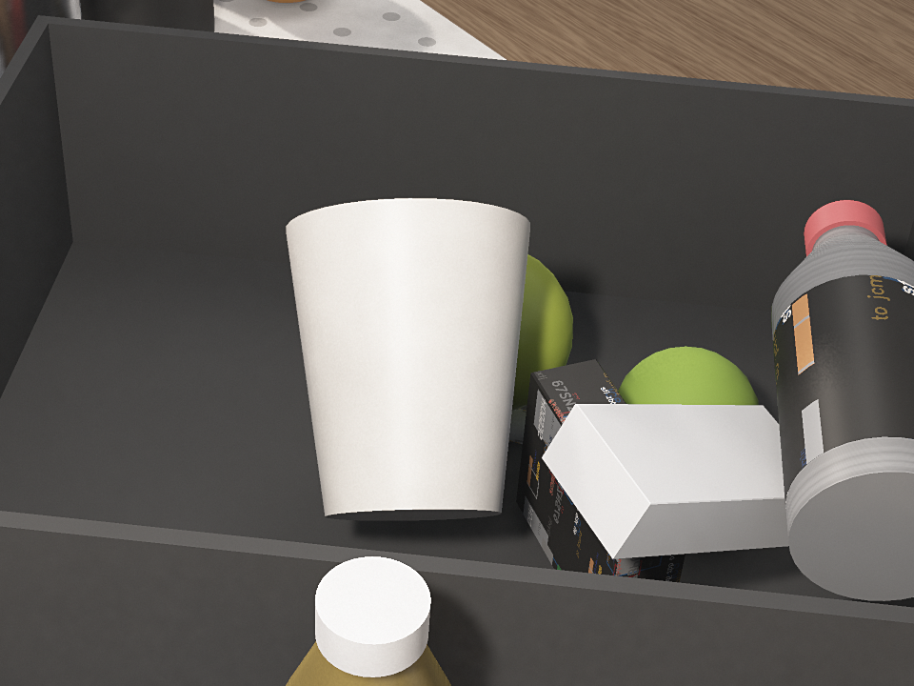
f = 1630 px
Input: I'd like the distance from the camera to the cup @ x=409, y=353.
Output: 0.560 m
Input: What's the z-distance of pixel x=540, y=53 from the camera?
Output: 2.821 m
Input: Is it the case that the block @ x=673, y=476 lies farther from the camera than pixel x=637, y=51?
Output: no
